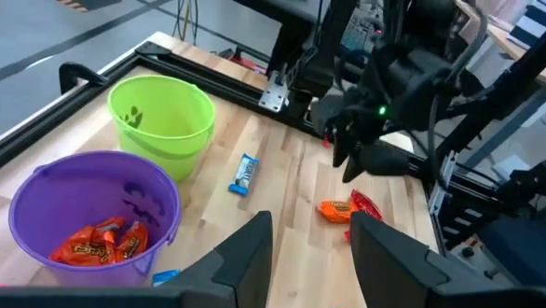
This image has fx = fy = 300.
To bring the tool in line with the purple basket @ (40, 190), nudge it left.
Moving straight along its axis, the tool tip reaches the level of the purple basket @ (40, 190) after 0.182 m.
